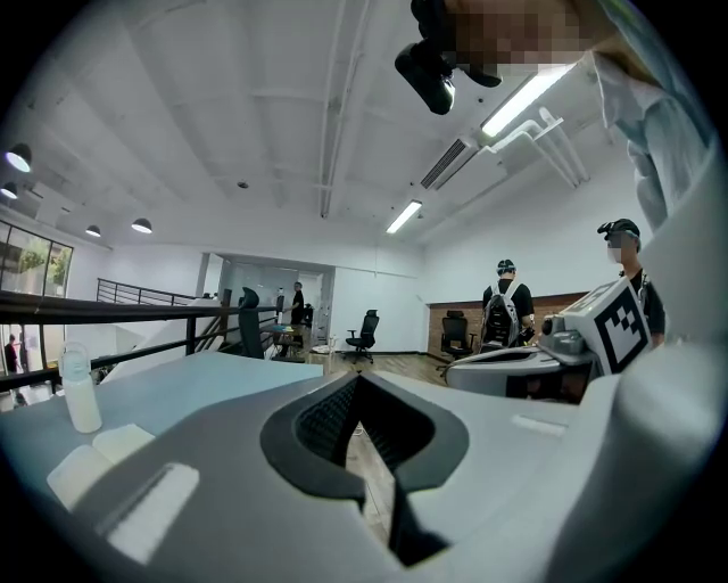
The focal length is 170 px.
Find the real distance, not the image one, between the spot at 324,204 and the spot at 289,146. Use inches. 60.0 inches
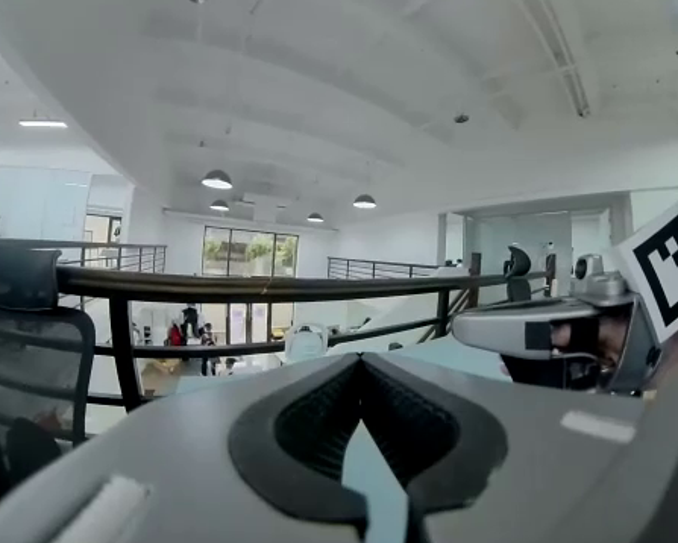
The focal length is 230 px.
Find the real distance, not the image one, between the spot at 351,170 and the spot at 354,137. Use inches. 51.5 inches
